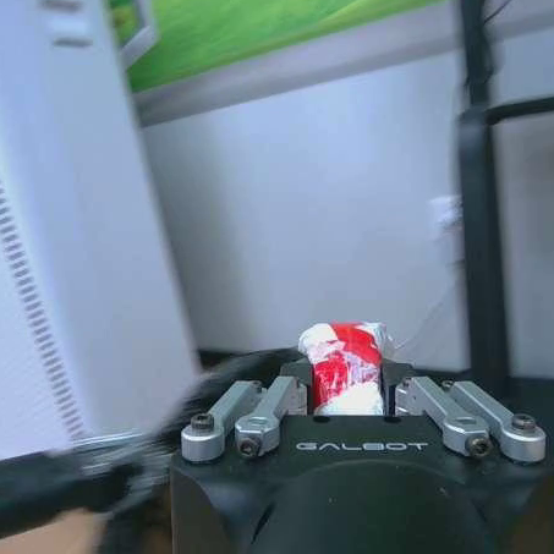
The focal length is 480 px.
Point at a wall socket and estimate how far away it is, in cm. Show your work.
Location: (445, 208)
Endpoints: (445, 196), (448, 263)
Size in the image = √((448 - 445)² + (263 - 196)²) = 67 px
True size ≈ 12.0 cm
Distance = focal length × true size / size in the image = 480 × 12.0 / 67 = 86.0 cm
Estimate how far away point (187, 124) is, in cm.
102.5
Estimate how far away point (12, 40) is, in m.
0.604
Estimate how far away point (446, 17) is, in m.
0.732
